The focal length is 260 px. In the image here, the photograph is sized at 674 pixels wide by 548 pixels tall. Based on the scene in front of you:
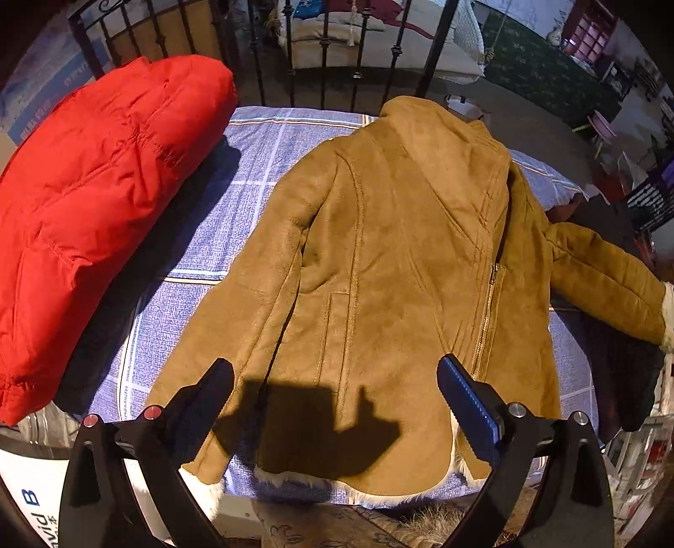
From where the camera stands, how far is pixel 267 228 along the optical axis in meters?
0.247

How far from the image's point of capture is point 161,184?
217mm

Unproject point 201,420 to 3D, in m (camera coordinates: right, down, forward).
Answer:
(-0.049, 0.051, 0.076)

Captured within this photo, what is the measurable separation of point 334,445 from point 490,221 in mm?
334

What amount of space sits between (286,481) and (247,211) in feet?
1.121

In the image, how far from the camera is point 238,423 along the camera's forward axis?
20.6cm

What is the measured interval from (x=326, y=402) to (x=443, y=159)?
0.358 m

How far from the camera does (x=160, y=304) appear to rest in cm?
29.0

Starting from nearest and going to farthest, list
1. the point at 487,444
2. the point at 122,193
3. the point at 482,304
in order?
the point at 487,444, the point at 122,193, the point at 482,304

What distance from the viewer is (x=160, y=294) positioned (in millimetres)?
295

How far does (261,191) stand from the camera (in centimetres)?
35.4

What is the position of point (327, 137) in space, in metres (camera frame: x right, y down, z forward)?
(-0.012, -0.245, 0.389)

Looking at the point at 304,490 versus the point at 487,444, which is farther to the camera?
the point at 304,490

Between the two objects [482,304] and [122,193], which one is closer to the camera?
[122,193]

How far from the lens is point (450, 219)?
30.7cm

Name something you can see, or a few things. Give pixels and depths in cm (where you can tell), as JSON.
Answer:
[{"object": "red jacket", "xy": [97, 202]}, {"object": "tan coat", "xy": [379, 261], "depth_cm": 29.1}, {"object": "blue checked cloth", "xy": [236, 219], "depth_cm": 33.8}]

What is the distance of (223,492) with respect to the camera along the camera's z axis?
0.644 ft

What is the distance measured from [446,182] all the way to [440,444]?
1.076 feet
